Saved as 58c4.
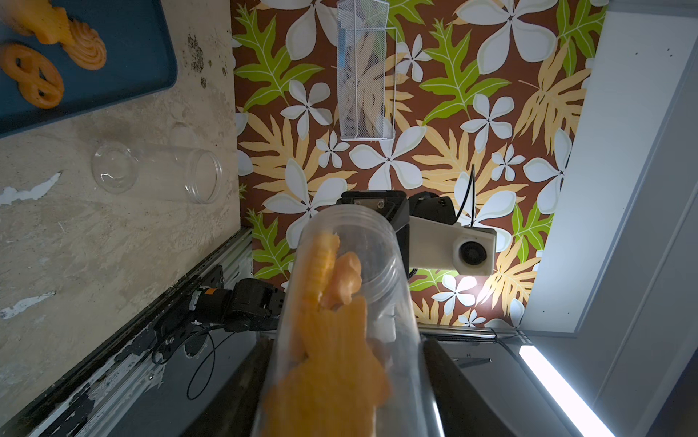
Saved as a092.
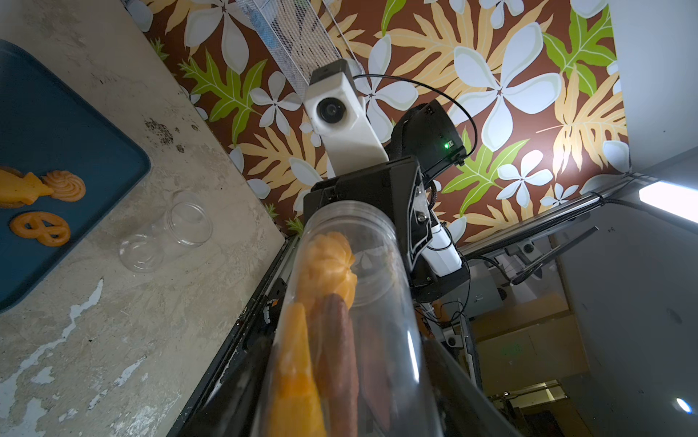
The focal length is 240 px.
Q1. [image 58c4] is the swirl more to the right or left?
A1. left

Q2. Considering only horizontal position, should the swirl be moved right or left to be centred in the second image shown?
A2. right

